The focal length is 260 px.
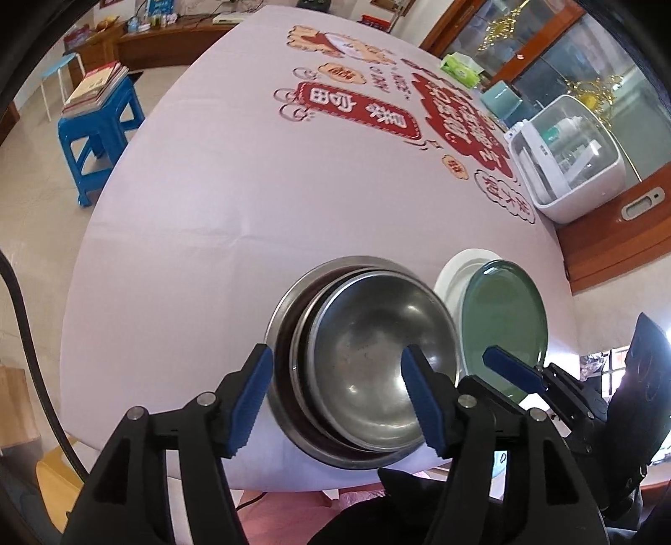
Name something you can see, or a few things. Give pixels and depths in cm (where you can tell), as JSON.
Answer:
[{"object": "blue stool", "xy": [100, 125]}, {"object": "tablecloth", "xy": [251, 188], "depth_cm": 22.9}, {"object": "teal container", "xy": [501, 100], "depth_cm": 54.2}, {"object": "white lidded box", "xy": [565, 167]}, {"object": "green tissue pack", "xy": [461, 67]}]

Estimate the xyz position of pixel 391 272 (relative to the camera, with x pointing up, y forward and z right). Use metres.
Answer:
(0.008, 0.162, 0.037)

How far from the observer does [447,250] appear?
0.960ft

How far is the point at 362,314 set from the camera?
0.518 ft

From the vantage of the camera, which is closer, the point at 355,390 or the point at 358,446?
the point at 358,446

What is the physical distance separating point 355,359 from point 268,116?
0.967ft

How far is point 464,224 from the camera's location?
1.055ft

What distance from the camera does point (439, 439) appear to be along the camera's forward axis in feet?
0.215

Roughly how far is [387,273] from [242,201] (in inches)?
6.00

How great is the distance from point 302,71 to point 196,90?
0.182 metres

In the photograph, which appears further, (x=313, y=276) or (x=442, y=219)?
(x=442, y=219)

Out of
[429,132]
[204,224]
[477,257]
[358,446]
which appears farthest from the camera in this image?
[429,132]

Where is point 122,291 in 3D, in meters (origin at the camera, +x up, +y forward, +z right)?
(-0.005, 0.163, -0.177)

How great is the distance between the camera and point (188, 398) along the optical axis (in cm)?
16.0

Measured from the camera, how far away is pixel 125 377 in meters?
0.145

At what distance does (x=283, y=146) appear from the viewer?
0.257 metres

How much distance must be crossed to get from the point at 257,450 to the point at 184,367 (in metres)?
0.085

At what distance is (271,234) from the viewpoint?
0.729 feet
